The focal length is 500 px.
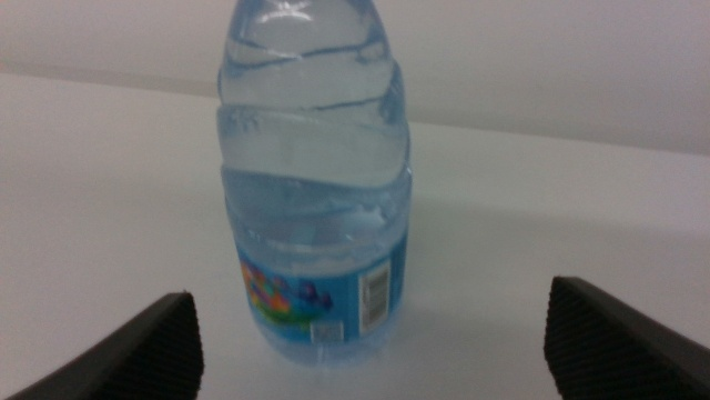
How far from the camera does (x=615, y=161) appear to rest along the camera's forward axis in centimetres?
32.4

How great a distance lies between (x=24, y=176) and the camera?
296 millimetres

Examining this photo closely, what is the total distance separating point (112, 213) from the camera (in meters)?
0.272

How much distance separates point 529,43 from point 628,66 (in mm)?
71

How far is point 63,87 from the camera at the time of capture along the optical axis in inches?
14.65

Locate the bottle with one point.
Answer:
[316,190]

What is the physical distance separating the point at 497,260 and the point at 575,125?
0.199 m

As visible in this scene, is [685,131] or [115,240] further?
[685,131]

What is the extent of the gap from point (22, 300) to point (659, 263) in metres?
0.305

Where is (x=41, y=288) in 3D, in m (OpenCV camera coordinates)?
(-0.139, 0.039, 0.230)

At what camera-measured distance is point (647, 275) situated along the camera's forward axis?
250 mm

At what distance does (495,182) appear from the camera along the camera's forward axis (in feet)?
0.996

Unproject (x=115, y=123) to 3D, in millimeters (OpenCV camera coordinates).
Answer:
(-158, -54, 346)

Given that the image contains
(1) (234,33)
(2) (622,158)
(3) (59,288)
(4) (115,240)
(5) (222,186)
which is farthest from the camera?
(1) (234,33)

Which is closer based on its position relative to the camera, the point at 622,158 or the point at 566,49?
the point at 622,158

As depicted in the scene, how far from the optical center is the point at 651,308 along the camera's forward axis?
0.767ft

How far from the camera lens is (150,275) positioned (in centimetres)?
23.8

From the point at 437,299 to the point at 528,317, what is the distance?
4.1cm
